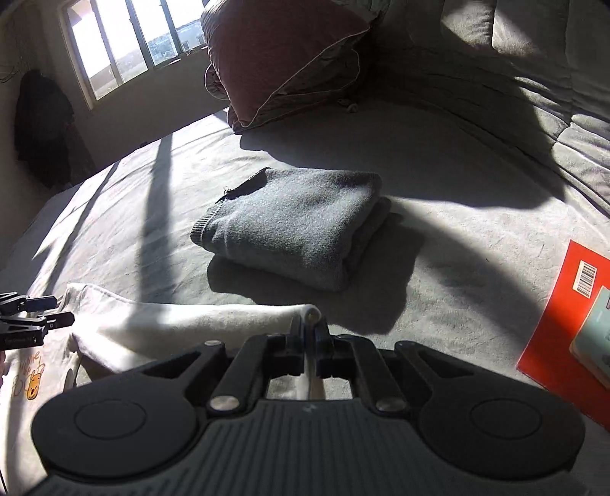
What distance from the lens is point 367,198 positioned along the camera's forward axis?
10.92 inches

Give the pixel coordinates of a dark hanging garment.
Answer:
(45,126)

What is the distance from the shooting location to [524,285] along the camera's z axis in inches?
7.69

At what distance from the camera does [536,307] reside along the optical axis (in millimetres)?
177

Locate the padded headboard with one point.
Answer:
(534, 95)

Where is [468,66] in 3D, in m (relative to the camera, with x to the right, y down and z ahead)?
(0.285, -0.333, 0.363)

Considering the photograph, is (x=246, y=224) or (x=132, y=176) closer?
(x=246, y=224)

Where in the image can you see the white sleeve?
(183,324)

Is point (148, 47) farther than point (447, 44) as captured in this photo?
Yes

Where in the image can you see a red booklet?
(564, 327)

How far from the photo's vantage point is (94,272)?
418mm

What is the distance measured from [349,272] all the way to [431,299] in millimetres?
80

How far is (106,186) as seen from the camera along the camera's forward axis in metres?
0.886

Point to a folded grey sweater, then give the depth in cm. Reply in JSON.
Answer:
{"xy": [293, 225], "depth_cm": 27.3}

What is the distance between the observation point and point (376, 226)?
29.5 centimetres

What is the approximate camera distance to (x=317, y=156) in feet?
1.580

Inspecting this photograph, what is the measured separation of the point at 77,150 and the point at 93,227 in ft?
7.087

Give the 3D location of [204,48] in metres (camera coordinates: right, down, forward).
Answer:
(-0.851, -1.687, 1.769)

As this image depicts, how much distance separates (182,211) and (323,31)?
0.478 metres

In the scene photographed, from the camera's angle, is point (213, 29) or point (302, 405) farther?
point (213, 29)

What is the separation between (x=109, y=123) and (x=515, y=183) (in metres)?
2.838

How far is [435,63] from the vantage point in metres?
0.445
